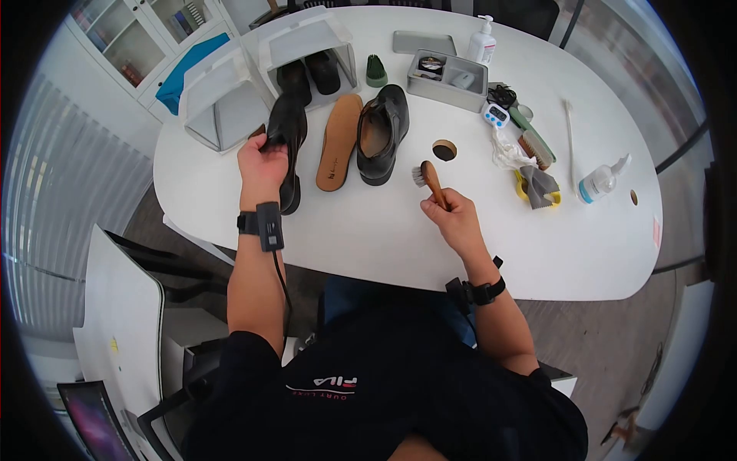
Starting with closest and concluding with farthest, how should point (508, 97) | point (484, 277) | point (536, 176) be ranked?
point (484, 277), point (536, 176), point (508, 97)

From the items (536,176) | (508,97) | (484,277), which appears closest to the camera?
(484,277)

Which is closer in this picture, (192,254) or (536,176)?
(536,176)

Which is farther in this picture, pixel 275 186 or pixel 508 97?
pixel 508 97

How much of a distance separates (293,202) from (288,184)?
45mm

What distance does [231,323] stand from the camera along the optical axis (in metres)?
0.310

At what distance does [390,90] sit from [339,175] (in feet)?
0.904

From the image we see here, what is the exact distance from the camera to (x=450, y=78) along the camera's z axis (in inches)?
20.39

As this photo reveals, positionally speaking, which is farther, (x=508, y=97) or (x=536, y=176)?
(x=508, y=97)

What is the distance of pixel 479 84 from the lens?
0.565 meters

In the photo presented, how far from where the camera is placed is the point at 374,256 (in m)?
0.453

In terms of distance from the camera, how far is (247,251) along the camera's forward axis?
32.6cm

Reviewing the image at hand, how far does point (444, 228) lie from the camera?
14.25 inches

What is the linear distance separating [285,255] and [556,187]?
0.659 m

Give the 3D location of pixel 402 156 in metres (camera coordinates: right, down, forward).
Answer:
(0.094, -0.154, 0.525)

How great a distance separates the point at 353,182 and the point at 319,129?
0.178 m

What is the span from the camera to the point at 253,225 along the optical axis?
0.329 metres

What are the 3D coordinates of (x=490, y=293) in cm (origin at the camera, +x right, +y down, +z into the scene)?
(21.6, 11.8, 33.9)

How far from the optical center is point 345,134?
1.793 feet

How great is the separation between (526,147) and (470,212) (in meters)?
0.340

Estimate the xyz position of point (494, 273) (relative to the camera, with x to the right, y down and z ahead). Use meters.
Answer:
(0.223, 0.085, 0.343)

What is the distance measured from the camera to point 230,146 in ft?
1.934

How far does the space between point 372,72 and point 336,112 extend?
6.45 inches
